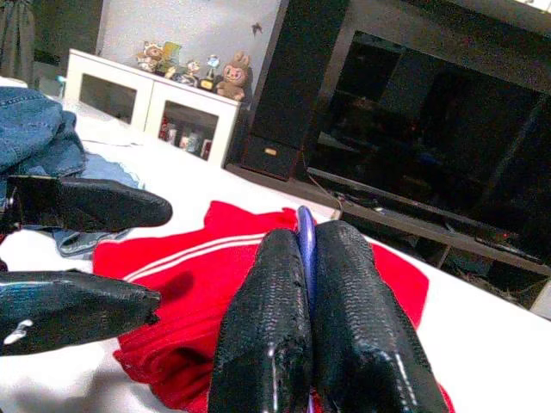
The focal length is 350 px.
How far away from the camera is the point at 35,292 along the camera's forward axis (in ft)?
0.35

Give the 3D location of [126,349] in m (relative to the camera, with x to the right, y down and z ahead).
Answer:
(-0.091, 0.090, 0.213)

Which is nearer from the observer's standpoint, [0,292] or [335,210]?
[0,292]

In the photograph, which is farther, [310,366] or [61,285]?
[61,285]

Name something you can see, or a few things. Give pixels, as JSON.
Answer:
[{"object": "purple hanger", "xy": [305, 237]}]

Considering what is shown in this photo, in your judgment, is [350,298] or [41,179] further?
[41,179]

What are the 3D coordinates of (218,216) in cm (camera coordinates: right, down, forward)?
(-8.3, 1.9, 50.3)

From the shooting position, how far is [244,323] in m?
0.06

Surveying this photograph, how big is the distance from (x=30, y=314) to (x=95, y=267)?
245 millimetres

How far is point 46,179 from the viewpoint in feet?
0.60

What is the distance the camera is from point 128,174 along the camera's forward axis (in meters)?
0.67

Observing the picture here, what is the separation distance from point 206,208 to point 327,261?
59.6 cm

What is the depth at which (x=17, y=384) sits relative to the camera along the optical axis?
221 mm

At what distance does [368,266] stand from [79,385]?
24.3 centimetres

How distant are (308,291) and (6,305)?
0.309ft

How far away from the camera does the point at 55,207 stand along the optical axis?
18.9 centimetres

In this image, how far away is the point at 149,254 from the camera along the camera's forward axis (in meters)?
0.34

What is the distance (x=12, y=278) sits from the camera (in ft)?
0.35
